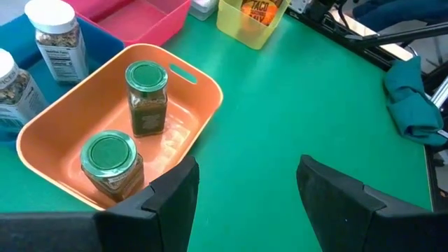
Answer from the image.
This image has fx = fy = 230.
**Question:** To head to the orange tray @ (89, 111), should the blue bin @ (105, 45) move down or up in the image? Format: JSON
**Answer:** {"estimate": "down"}

**Question:** Looking at this image, would you say the white-capped jar @ (50, 13) sits within 500 millimetres of the gripper's fingertips in a direct line? Format: JSON
**Answer:** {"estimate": true}

**Question:** So in this frame, is the blue bin @ (105, 45) off to the right or the left of the gripper? Format: JSON
**Answer:** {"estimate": "left"}

